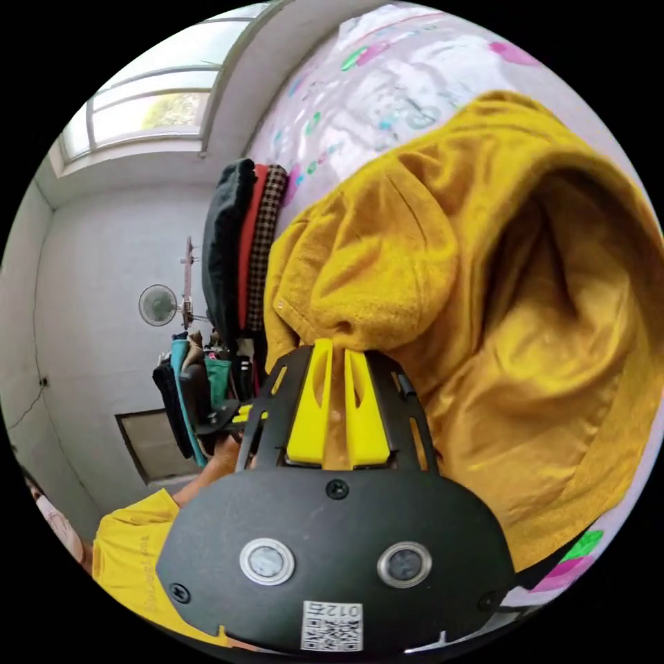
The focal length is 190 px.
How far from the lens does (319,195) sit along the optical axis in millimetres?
350

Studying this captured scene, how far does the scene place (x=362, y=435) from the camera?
65mm

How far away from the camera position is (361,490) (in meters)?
0.043

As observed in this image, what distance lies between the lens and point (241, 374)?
0.656 m

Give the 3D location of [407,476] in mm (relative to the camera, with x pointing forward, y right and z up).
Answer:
(46, 23, -41)

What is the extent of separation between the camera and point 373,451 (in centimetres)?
6.0

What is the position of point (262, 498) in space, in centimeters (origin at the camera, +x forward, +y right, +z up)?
(4.0, -1.9, -4.4)

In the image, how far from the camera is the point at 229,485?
42 mm

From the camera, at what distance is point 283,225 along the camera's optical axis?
1.600 feet

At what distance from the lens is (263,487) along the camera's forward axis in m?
0.043

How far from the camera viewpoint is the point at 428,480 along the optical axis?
4.4 cm
